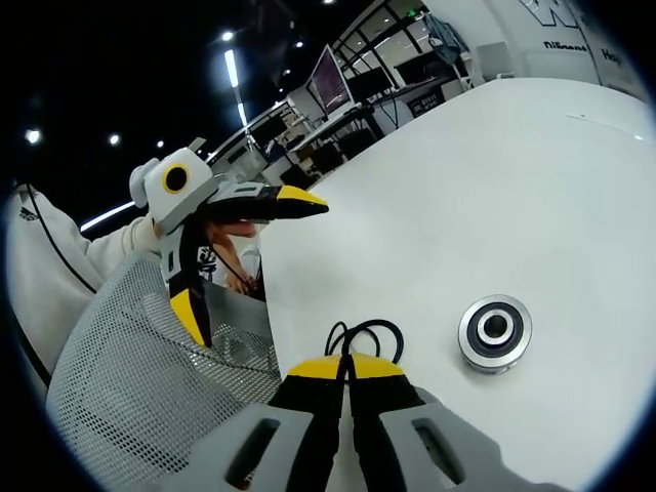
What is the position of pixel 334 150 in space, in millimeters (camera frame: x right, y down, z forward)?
(-49, -1707, 3373)

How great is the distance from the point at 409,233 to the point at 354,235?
7.3 centimetres

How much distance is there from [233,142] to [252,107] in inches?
44.31

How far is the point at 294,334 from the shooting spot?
190 mm

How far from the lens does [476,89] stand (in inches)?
20.64

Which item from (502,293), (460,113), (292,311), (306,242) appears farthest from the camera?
(460,113)

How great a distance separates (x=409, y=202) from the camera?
0.787 feet

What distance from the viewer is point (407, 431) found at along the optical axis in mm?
43

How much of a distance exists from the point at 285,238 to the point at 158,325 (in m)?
0.261

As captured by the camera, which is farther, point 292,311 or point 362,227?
point 362,227

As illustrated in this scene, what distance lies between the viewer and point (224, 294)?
0.241m

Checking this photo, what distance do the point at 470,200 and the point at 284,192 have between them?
181 millimetres

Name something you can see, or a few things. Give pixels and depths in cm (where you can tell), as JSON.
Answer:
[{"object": "black rings", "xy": [366, 336]}, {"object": "wheel", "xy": [494, 330], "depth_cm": 8.2}]

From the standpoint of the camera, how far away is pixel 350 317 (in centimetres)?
17.0

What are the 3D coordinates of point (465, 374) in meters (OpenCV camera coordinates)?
(0.070, 0.067, 0.089)

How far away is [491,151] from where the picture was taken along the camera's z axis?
0.216m

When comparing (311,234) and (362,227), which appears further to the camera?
(311,234)

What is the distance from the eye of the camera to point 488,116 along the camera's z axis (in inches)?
11.77
